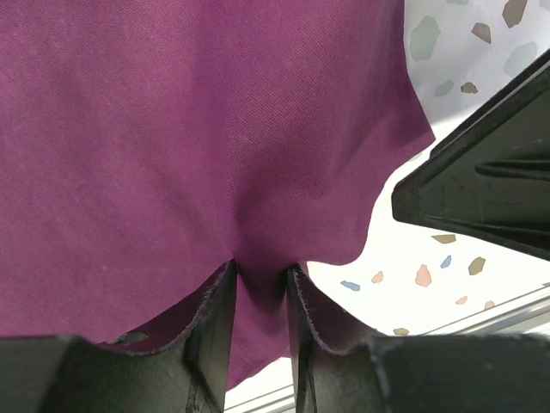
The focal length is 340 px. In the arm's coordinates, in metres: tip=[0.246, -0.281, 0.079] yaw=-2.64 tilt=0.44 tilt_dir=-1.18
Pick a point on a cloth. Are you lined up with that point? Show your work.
Cloth: at (182, 137)
Where the gripper would land: (262, 264)
Gap right in the image ≈ -0.039 m
Gap up in the image ≈ 0.048 m
Image right, in the arm's axes = (cos(yaw), sin(yaw)) = (cos(-2.64), sin(-2.64)) = (-0.877, -0.481)
Image up, in the arm's axes = (-sin(yaw), cos(yaw)) = (0.481, -0.877)
Move = gap right · image right + gap up · image up = -0.039 · (-0.877, -0.481) + 0.048 · (0.481, -0.877) = (0.057, -0.023) m
Goal = tip + move = (0.246, -0.281) + (0.057, -0.023) = (0.303, -0.304) m
Length of the move = √(0.057² + (-0.023)²) = 0.061 m
Lined up (within 0.02 m)? 0.061 ≥ 0.02, so no
